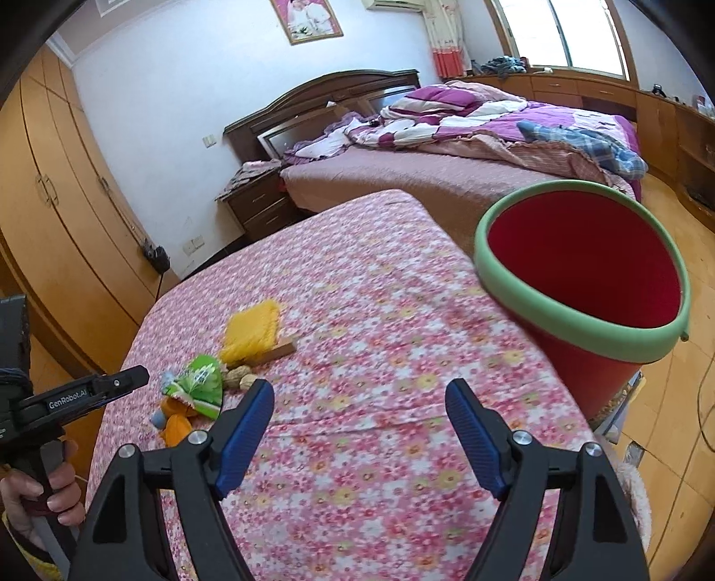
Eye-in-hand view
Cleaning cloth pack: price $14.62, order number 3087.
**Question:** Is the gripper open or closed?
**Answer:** It's open.

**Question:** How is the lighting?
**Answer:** The room is brightly lit, with daylight coming through the window.

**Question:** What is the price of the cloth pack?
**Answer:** $14.62

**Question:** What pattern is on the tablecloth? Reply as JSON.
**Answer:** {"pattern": "floral"}

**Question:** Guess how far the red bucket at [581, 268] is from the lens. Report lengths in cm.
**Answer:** Looks like 28.3cm.

